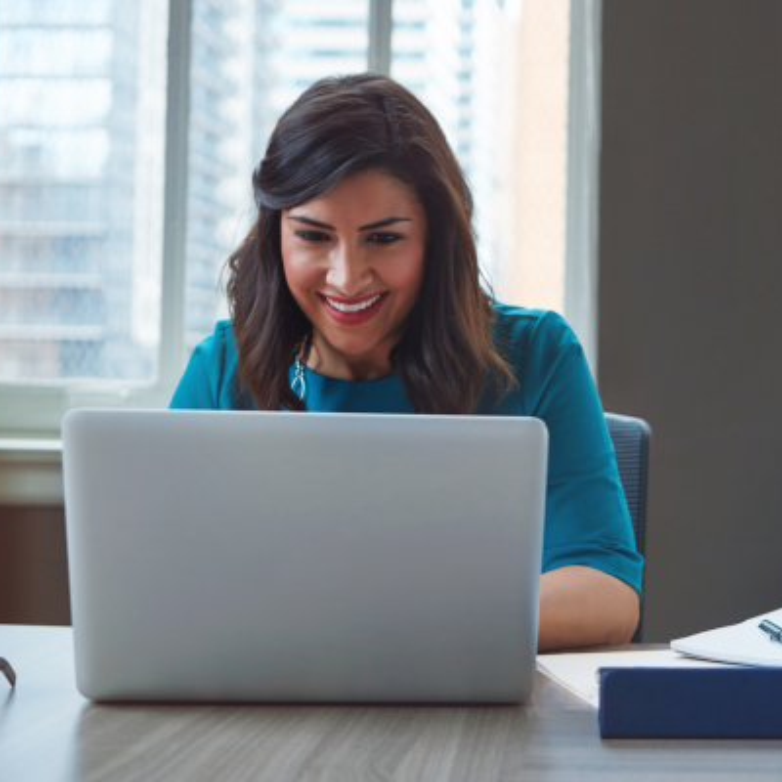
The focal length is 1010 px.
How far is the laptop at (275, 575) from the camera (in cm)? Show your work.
Edge pixels: (68, 553), (540, 559)
Physical span ≈ 30.5 cm
Apparent span = √((540 - 68)² + (559 - 553)²) = 472 px
Distance from the camera = focal length · physical span / apparent span = 1010 · 30.5 / 472 = 65.3 cm
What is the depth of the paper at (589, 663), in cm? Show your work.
Edge pixels: (553, 680), (723, 664)
Physical span ≈ 13.7 cm
Apparent span = √((723 - 553)² + (680 - 664)²) = 171 px
Distance from the camera = focal length · physical span / apparent span = 1010 · 13.7 / 171 = 80.9 cm
